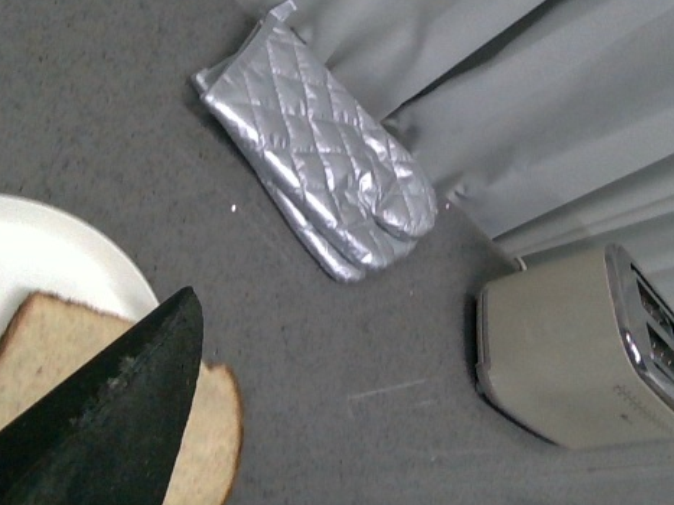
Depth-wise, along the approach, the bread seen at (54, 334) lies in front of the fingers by 0.139 m.
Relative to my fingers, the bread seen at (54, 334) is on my left.
